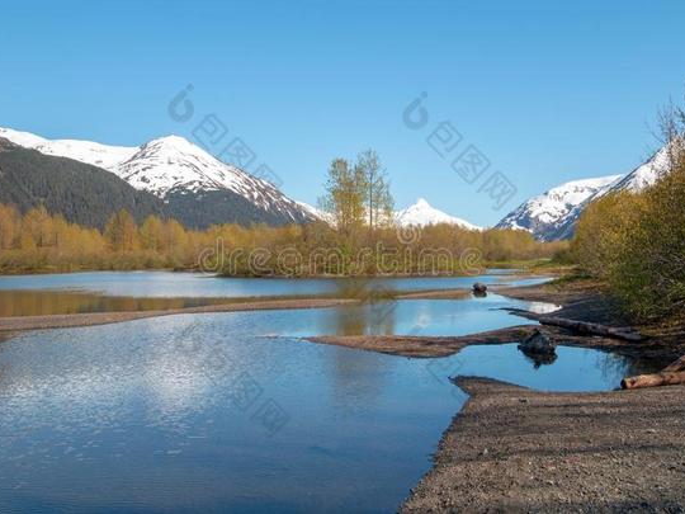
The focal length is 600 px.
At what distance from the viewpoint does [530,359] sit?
27.9 meters

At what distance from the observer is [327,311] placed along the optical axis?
2038 inches

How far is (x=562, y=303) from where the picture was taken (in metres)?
53.8

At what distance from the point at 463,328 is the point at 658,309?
13912 millimetres

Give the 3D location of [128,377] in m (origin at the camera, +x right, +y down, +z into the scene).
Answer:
(-8.65, 4.88, 24.27)

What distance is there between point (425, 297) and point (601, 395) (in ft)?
154

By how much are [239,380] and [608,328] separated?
2021 centimetres

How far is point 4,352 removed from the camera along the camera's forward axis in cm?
3074

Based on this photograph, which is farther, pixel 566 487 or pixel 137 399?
pixel 137 399

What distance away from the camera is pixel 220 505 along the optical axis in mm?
11878

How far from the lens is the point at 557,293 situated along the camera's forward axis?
2530 inches

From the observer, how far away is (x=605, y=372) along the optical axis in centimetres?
2480

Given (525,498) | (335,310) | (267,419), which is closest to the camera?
(525,498)

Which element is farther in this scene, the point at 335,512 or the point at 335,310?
the point at 335,310

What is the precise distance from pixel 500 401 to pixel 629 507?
9.41m

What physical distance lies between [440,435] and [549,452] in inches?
144

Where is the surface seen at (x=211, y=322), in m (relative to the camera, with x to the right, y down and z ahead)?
(-9.47, 4.76, 43.26)

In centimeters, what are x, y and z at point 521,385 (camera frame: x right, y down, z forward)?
(669, 478, 2248)

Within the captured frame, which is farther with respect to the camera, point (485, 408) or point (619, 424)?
point (485, 408)

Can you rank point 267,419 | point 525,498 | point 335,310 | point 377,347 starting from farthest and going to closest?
point 335,310 → point 377,347 → point 267,419 → point 525,498

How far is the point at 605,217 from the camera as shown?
62893 mm

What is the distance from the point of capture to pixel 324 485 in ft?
42.0

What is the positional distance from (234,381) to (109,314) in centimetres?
2879
